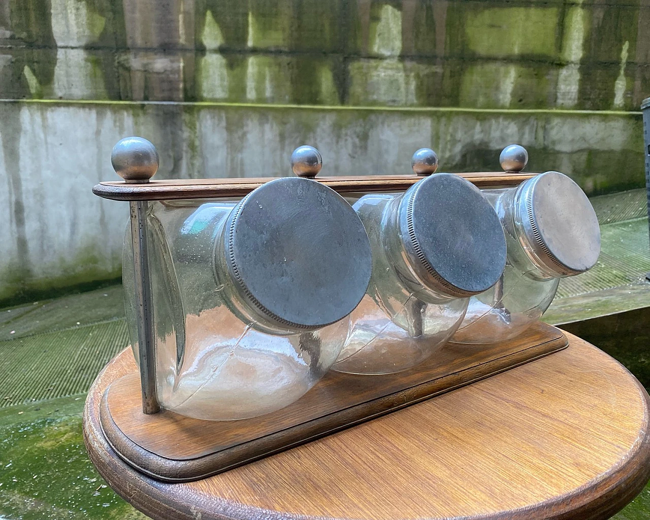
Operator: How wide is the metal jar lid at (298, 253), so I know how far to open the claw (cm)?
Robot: The real-world width of the metal jar lid at (298, 253) is close to 10.6 centimetres.
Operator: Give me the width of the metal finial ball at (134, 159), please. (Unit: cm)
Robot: From the image, the width of the metal finial ball at (134, 159) is estimated at 3.4 centimetres.
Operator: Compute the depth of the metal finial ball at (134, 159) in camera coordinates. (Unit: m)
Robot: Relative to the camera, the metal finial ball at (134, 159) sits at a depth of 0.528 metres.
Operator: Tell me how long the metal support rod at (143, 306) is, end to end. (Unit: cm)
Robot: The real-world length of the metal support rod at (143, 306) comes to approximately 15.9 centimetres.
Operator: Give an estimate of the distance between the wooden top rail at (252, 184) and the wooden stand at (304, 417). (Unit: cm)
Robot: From the wooden top rail at (252, 184) to the wooden stand at (304, 417) it is 18.6 centimetres.
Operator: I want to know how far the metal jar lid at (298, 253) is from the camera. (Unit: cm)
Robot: The distance from the camera to the metal jar lid at (298, 253) is 48.0 centimetres.
